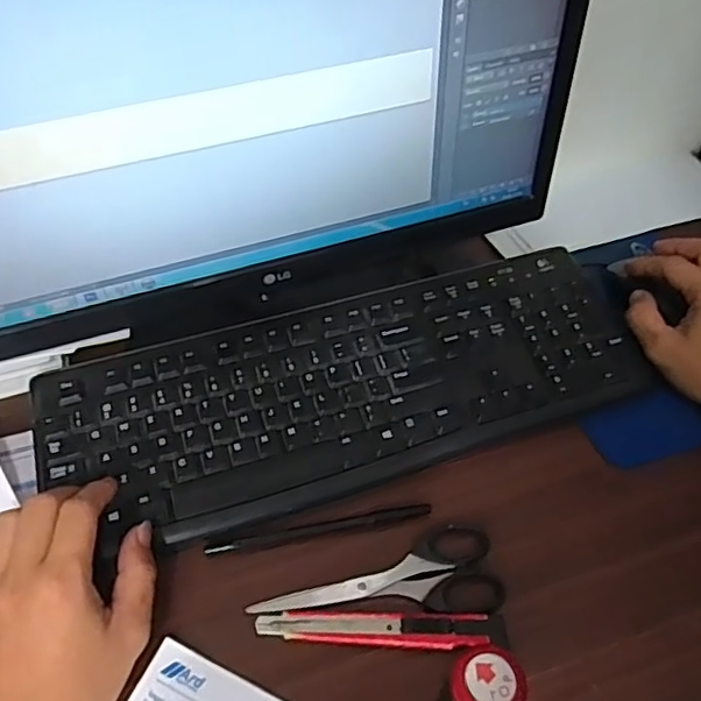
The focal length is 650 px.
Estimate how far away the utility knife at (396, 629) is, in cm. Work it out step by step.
Edge pixels: (254, 628), (506, 633)
True size parallel to the image plane ≈ 14.9 cm
Apparent size = √((506 - 254)² + (633 - 628)²) = 252 px
Depth = focal length · true size / apparent size = 650 · 14.9 / 252 = 38.4 cm
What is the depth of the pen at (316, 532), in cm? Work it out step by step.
Edge pixels: (204, 552), (431, 507)
True size parallel to the image plane ≈ 15.2 cm
Apparent size = √((431 - 204)² + (552 - 507)²) = 231 px
Depth = focal length · true size / apparent size = 650 · 15.2 / 231 = 42.8 cm
